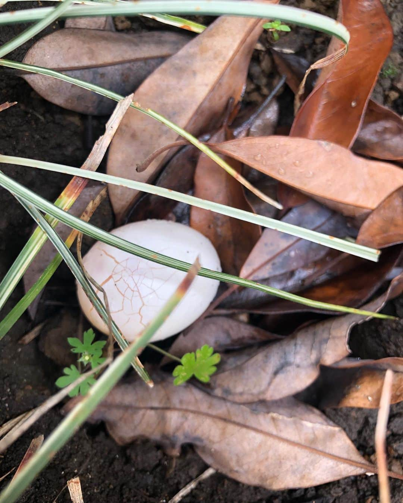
Query: Find the depth of the small green leaf at pixel (196,366).
Result: Roughly 234 mm.
Query: Estimate how far the plant stem at pixel (163,352) lies from the green seedling at pixel (84,358) in the physical scene.
Result: Roughly 28 mm.
Query: Tell me the distance between the small green leaf at pixel (196,366) and the dry brown leaf at pixel (235,433).
Result: Roughly 27 mm.
